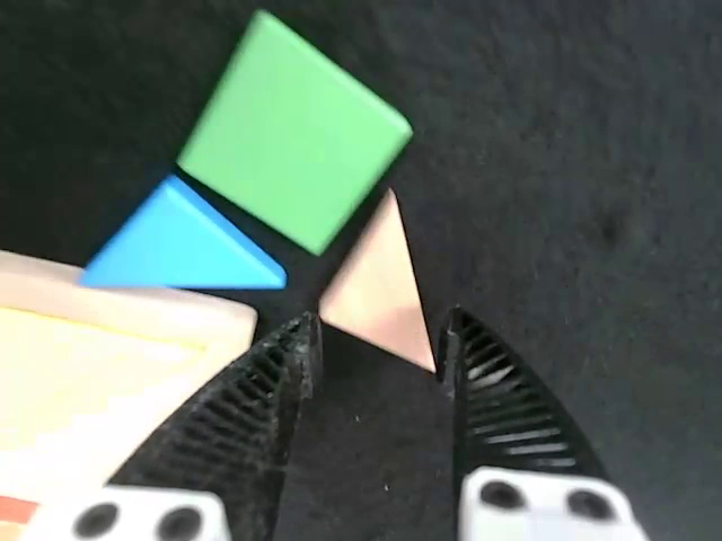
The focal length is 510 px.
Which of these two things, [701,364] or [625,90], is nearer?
[625,90]

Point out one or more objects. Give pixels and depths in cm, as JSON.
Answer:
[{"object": "green square", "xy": [295, 130], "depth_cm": 11.5}, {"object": "pink triangle", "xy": [378, 295], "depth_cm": 14.3}, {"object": "blue triangle", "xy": [181, 242], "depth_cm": 12.6}]

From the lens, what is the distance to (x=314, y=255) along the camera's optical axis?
5.55 inches

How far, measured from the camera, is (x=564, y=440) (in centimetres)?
8.9

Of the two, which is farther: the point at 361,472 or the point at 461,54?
the point at 361,472

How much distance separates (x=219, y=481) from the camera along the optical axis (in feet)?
0.269

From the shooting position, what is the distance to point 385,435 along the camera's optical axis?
0.172 meters

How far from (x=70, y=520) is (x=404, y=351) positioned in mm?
96

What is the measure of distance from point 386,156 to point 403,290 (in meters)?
0.041

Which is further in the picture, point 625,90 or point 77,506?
point 625,90

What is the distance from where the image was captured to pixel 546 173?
0.136m

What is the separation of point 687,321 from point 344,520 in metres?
0.135

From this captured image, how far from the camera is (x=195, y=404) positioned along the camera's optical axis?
9.7 centimetres

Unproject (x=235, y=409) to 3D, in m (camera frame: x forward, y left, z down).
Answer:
(0.097, 0.022, 0.028)

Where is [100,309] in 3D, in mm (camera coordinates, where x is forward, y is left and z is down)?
(135, 66, 13)

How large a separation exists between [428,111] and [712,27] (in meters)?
0.072

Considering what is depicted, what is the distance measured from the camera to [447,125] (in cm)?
12.8

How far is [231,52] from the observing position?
117mm
